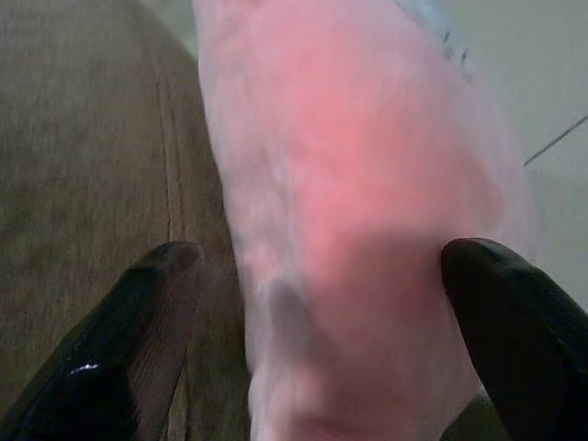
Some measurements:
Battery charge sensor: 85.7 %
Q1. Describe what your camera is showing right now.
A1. A soft, plush pink object sits between my two dark gripper fingers, with brown fabric on the left and a pale tiled surface on the right.

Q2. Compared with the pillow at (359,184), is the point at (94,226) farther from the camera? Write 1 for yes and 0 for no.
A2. 1

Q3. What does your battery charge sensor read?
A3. My battery charge sensor reads 85.7 %.

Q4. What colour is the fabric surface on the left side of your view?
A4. Brown

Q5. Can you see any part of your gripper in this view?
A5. Yes, two dark gripper fingers are visible at the lower left and lower right.

